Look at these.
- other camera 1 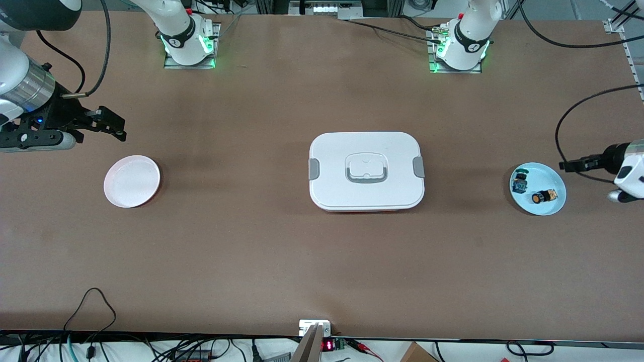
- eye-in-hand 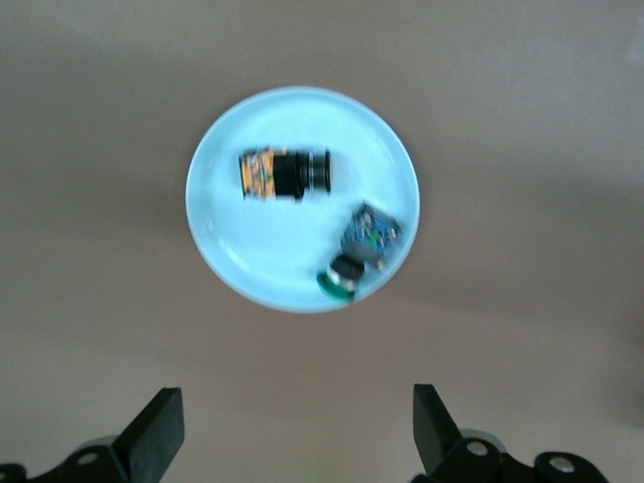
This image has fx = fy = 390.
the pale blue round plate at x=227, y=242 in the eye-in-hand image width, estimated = 18.7 cm
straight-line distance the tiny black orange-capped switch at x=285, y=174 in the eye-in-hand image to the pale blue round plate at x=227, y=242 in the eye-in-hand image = 9.3 cm
